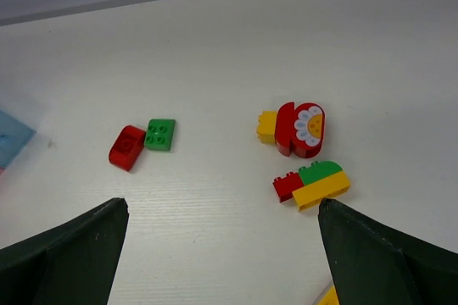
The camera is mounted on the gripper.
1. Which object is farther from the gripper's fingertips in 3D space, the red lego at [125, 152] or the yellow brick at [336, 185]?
red lego
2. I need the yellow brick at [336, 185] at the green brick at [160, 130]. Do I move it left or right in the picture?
left
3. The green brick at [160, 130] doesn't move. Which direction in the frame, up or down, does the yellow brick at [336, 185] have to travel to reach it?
up
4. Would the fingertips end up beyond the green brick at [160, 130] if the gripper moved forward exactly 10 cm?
no
